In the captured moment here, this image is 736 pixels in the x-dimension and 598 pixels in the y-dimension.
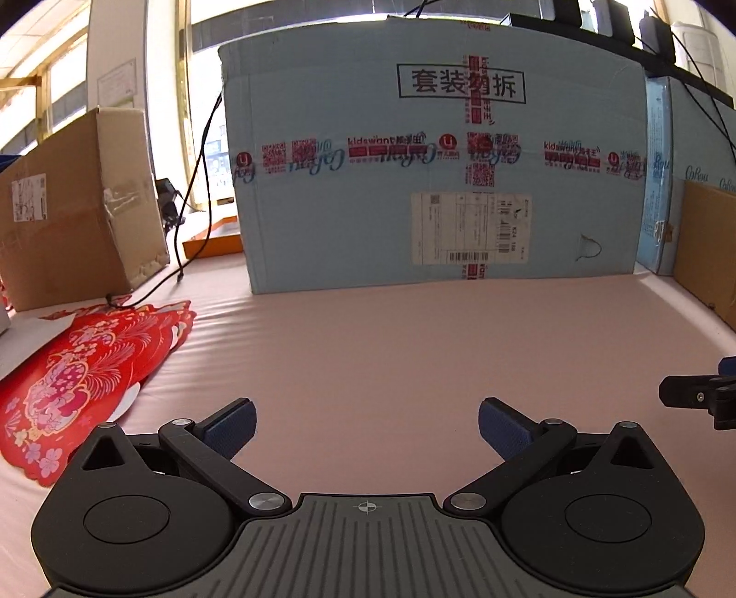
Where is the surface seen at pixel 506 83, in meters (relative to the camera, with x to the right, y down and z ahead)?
(0.133, -0.228, 0.258)

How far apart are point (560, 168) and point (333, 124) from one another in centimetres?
23.4

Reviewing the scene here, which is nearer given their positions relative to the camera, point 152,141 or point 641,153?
point 641,153

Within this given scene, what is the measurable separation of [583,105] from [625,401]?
0.972ft

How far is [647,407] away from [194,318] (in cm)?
40.3

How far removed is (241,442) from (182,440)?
4.3 cm

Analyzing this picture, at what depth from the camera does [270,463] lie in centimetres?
16.6

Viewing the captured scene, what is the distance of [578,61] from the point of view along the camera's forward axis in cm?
23.3

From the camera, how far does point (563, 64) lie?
0.24m

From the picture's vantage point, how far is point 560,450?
75mm

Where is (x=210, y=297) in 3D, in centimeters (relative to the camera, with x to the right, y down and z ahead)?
(-18.6, -2.4, 37.2)

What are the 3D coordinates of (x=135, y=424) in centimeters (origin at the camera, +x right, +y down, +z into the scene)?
(-16.1, 7.4, 18.8)

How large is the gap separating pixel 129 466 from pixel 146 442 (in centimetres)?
2.2

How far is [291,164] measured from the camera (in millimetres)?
299

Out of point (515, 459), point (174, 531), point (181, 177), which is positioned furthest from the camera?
point (181, 177)

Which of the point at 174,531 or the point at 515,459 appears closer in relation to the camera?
the point at 174,531

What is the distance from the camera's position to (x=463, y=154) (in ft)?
0.97

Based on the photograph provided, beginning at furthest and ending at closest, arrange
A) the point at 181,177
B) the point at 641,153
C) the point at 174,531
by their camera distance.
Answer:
1. the point at 181,177
2. the point at 641,153
3. the point at 174,531

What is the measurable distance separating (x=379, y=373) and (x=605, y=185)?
323mm

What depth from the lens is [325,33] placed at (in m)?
0.24

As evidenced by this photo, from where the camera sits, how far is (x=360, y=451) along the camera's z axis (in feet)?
0.56

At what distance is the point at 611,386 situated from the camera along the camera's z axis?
18.9cm
